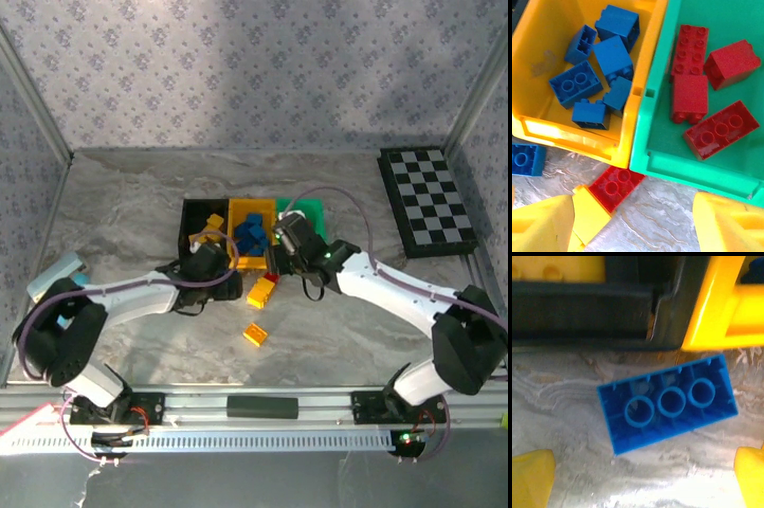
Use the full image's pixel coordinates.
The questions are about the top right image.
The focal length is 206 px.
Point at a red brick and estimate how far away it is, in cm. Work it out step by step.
Position in the image: (617, 186)
Endpoints: (604, 172), (628, 195)
Apparent size = sqrt((628 - 604)^2 + (195 - 172)^2) = 33 px
True size ≈ 3.1 cm
Distance = focal length * true size / apparent size = 206 * 3.1 / 33 = 19.4 cm
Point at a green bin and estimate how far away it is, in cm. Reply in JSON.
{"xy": [698, 167], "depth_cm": 16.7}
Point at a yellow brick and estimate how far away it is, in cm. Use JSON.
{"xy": [588, 212], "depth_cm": 18.0}
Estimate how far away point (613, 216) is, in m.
0.208
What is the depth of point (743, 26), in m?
0.204
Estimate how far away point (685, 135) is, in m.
0.199
